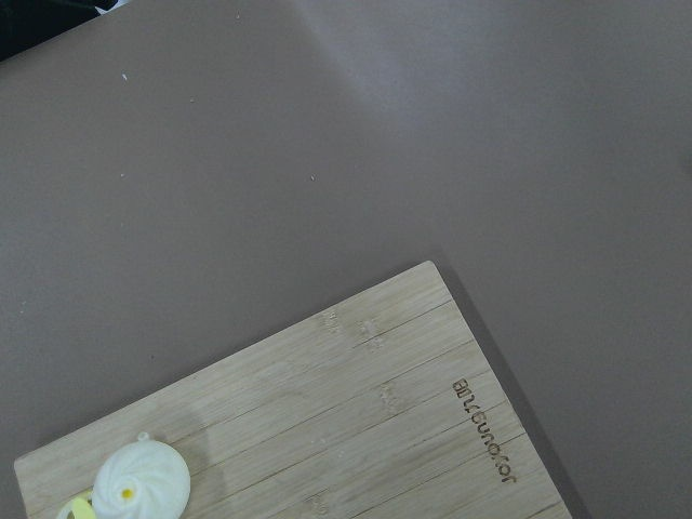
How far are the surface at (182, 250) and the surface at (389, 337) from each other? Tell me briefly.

My estimate is 18.1 cm.

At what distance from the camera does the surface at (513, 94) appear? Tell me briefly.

40.9 cm, roughly.

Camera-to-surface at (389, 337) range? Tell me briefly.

Its depth is about 35.5 cm.

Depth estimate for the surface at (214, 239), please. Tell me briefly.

It's about 40.4 cm away.

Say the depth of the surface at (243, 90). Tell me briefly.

Maybe 43.7 cm.

